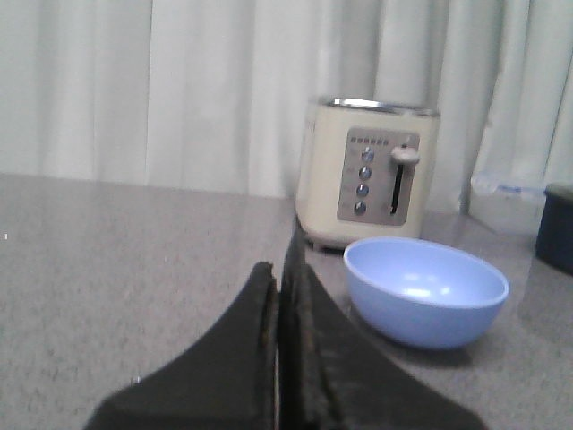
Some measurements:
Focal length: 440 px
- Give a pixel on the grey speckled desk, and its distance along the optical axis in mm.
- (x=108, y=269), 443 millimetres
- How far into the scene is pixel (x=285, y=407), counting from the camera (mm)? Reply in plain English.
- 91 millimetres, roughly.
